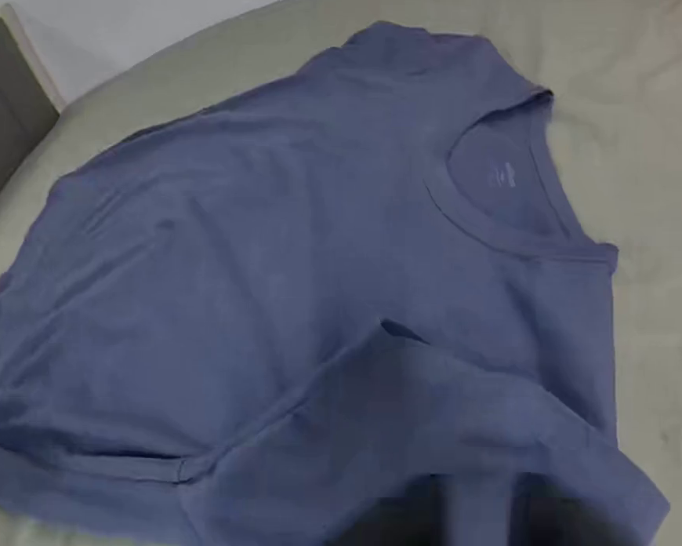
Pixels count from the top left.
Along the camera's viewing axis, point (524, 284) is 9 in out.
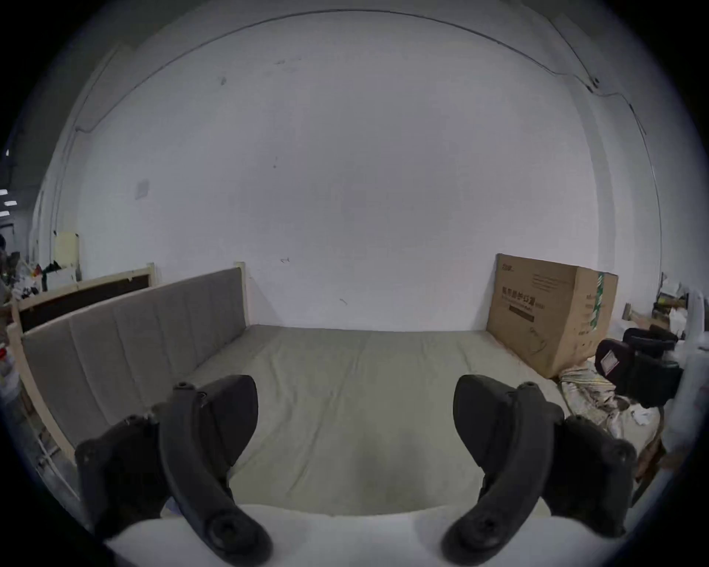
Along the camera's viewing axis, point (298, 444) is 16 in out.
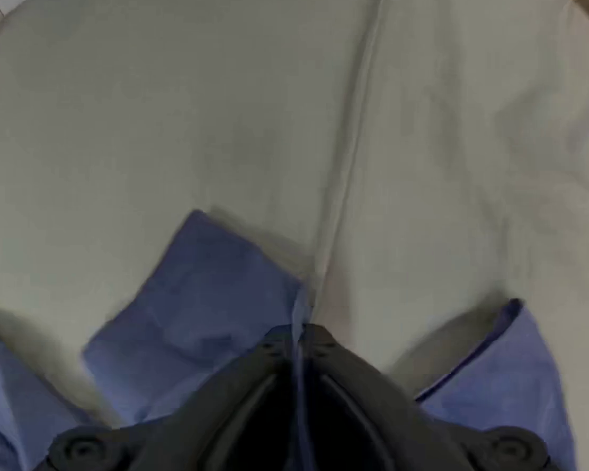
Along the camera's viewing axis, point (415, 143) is 6 in out.
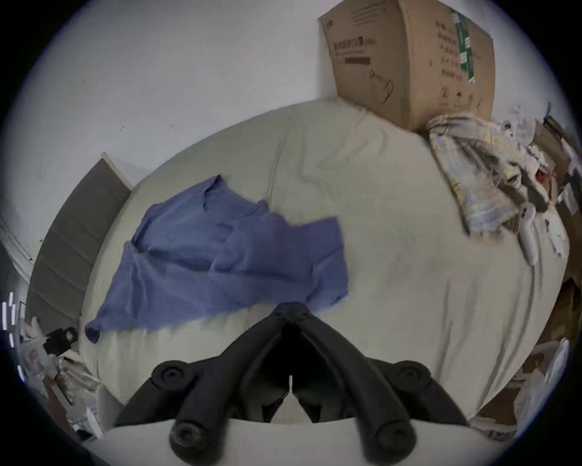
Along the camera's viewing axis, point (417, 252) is 7 in out.
